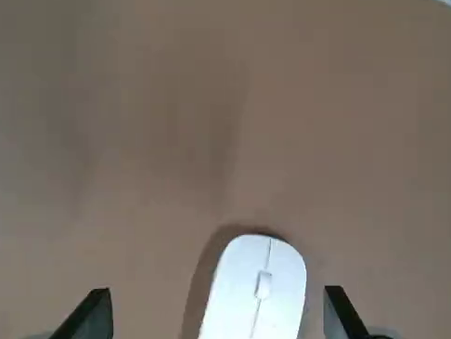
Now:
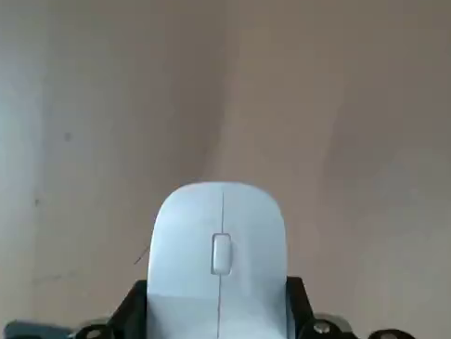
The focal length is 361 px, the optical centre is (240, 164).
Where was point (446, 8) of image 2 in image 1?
[221, 195]
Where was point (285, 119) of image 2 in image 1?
[63, 283]
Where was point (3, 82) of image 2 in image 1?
out of view
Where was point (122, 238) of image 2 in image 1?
out of view
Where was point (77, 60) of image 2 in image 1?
out of view
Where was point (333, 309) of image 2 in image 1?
out of view
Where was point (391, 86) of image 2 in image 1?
[170, 260]
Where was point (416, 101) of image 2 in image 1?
[194, 276]
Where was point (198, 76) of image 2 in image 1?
out of view
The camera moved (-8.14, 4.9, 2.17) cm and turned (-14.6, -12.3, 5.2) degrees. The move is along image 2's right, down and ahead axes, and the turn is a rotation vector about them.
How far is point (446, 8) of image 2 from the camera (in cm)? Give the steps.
In image 1: (221, 195)
Lens distortion: small
Corrected for the turn = (221, 195) rotated by (14.6, 12.3, -5.2) degrees = (298, 100)
Disparity in x = 298 - 446 = -148 px
Pixels from centre = 298 - 240 = 58 px
Depth = (focal length * move right - pixels from centre * move ahead) / disparity = (361 * (-8.14) - 58 * 2.17) / (-148) = (-2938.54 - 125.86) / (-148) = -3064.4 / (-148) = 20.7 cm
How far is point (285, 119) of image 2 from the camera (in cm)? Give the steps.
In image 1: (63, 283)
Lens distortion: small
Corrected for the turn = (63, 283) rotated by (14.6, 12.3, -5.2) degrees = (164, 192)
Disparity in x = 164 - 285 = -121 px
Pixels from centre = 164 - 240 = -76 px
Depth = (focal length * move right - pixels from centre * move ahead) / disparity = (361 * (-8.14) - (-76) * 2.17) / (-121) = (-2938.54 - (-164.92)) / (-121) = -2773.62 / (-121) = 22.9 cm
